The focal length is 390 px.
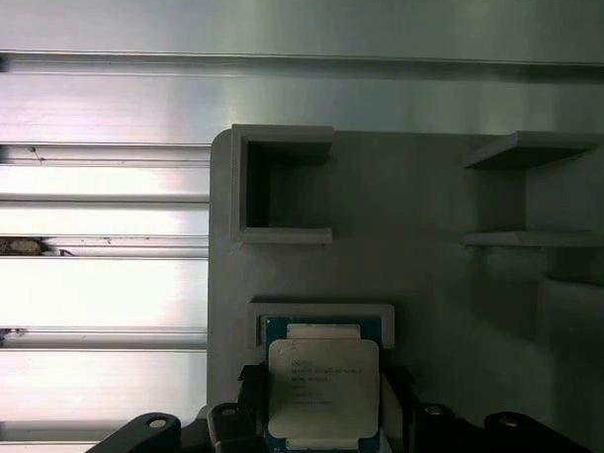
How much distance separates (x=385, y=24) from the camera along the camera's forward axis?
0.173m

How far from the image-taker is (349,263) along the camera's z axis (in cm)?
16.4

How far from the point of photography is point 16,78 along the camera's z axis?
6.61 inches

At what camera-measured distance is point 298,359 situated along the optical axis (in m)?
0.143

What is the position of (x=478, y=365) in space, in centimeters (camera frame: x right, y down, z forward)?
(7.6, 5.9, 16.6)

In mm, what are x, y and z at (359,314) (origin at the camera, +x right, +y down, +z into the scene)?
(22, 34, 153)

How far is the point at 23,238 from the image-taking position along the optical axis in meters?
0.169

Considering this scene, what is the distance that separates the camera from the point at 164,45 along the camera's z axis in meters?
0.170

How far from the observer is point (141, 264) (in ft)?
0.551

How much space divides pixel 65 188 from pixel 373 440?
0.537 feet

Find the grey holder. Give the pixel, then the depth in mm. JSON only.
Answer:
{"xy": [449, 315], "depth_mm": 165}

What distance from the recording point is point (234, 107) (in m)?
0.170

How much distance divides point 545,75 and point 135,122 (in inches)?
7.23

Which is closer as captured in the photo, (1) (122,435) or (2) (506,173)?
(1) (122,435)

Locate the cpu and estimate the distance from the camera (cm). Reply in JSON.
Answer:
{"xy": [323, 382], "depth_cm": 14.3}

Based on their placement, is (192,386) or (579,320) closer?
(579,320)

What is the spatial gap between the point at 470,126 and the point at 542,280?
2.90 inches

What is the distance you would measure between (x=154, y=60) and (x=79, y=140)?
0.157ft

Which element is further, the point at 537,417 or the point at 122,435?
the point at 537,417
